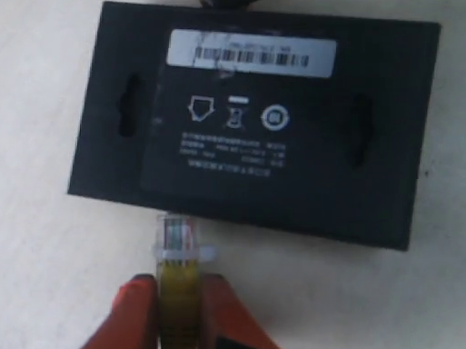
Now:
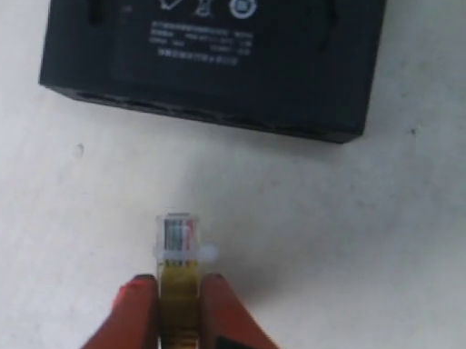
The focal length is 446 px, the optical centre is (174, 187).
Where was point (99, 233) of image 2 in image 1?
[96, 252]
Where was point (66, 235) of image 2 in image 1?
[63, 251]
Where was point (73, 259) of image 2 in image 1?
[67, 276]
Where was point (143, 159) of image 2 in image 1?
hidden
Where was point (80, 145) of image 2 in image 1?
hidden
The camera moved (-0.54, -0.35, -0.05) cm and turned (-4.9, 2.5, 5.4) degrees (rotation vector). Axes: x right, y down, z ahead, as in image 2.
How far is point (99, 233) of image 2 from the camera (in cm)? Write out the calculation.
Match in image 1: (96, 252)
Lens distortion: small
With the camera's turn undone = (96, 252) rotated by (4.9, -2.5, -5.4) degrees = (81, 222)
Shift in x = 81 − 99 = -18 px
Pixels from centre = 81 − 174 = -93 px
Depth = (focal length × move right − pixels from centre × move ahead) ÷ shift = (446 × (-0.54) − (-93) × (-0.05)) ÷ (-18) = (-240.84 − 4.65) ÷ (-18) = -245.49 ÷ (-18) = 13.6 cm
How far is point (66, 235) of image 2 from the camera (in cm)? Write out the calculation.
Match in image 1: (63, 251)
Lens distortion: small
With the camera's turn undone = (63, 251) rotated by (4.9, -2.5, -5.4) degrees = (48, 224)
Shift in x = 48 − 66 = -18 px
Pixels from centre = 48 − 174 = -126 px
Depth = (focal length × move right − pixels from centre × move ahead) ÷ shift = (446 × (-0.54) − (-126) × (-0.05)) ÷ (-18) = (-240.84 − 6.3) ÷ (-18) = -247.14 ÷ (-18) = 13.7 cm
